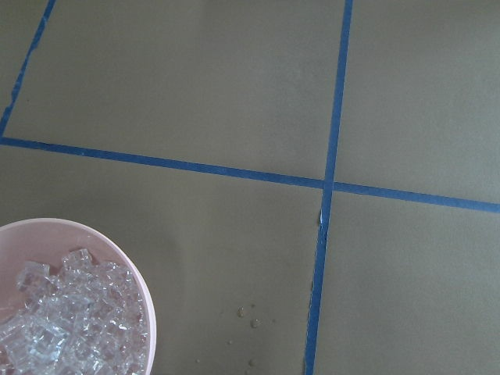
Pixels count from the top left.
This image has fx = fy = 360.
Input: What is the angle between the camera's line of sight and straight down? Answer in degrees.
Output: 17 degrees.
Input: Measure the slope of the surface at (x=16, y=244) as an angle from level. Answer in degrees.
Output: 76 degrees.
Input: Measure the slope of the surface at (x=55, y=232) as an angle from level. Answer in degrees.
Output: 72 degrees.
